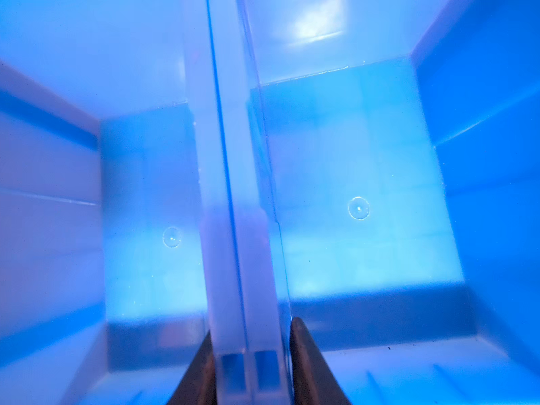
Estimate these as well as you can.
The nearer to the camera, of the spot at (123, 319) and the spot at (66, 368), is the spot at (66, 368).
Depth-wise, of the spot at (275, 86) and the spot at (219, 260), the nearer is the spot at (219, 260).
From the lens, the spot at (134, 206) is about 7 inches away.
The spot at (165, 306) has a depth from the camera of 7 inches.
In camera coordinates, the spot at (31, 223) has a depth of 5 inches.
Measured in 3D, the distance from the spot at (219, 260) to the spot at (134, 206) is 6 inches.
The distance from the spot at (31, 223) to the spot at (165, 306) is 4 inches.
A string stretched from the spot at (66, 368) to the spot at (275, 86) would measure 10 inches.
